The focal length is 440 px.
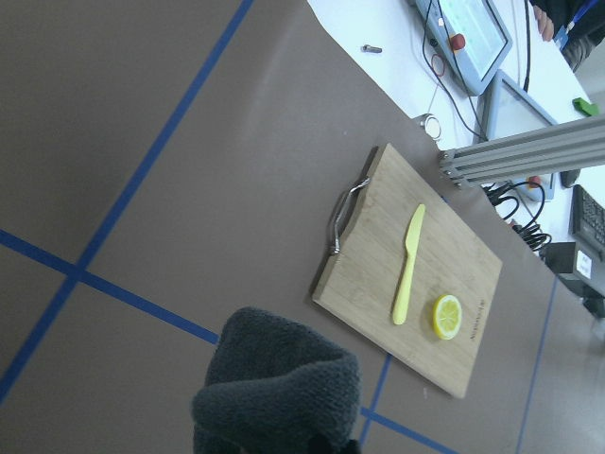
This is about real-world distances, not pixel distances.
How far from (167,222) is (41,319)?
0.13m

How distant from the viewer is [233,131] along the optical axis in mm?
476

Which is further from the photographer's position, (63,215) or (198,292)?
(198,292)

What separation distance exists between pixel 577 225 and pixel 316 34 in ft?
3.18

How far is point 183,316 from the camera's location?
1.407 feet

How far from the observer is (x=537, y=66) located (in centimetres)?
112.6

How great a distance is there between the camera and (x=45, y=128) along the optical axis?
36.8cm

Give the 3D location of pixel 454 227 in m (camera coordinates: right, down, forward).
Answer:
(0.234, -0.003, 0.681)

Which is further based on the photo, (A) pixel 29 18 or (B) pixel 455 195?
(B) pixel 455 195

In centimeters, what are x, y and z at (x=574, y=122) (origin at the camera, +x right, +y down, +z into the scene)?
(33.5, -13.2, 54.2)

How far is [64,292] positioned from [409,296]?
42.4cm

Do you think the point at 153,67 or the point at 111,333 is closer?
the point at 111,333

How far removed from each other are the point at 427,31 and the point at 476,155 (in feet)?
1.11

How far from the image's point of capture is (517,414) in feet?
2.58

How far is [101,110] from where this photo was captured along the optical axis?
1.298ft

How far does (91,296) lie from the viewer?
380mm

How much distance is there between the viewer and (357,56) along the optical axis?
747 mm

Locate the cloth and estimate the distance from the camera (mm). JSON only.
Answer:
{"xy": [280, 393], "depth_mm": 135}
